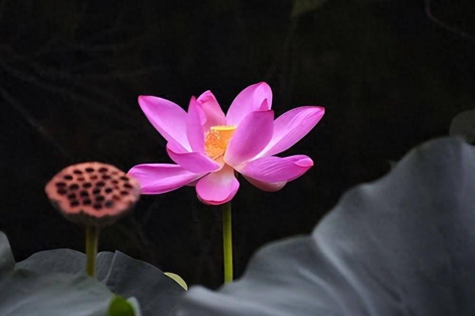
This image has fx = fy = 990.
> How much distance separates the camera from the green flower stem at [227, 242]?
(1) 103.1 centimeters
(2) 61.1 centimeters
(1) 103.1 centimeters
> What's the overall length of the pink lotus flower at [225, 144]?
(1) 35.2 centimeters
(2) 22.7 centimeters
(2) 22.7 centimeters
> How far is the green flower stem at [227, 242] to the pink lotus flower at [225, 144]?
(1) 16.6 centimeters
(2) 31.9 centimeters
(1) 16.6 centimeters
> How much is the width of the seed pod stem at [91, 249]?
1.0 centimeters
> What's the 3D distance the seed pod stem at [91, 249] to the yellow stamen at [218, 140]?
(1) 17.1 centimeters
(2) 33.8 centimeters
(2) 33.8 centimeters
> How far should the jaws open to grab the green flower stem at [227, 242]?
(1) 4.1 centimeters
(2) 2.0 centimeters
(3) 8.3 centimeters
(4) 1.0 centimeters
(4) 1.0 centimeters
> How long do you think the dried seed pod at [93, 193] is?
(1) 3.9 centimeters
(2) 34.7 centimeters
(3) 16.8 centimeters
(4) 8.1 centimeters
(4) 8.1 centimeters
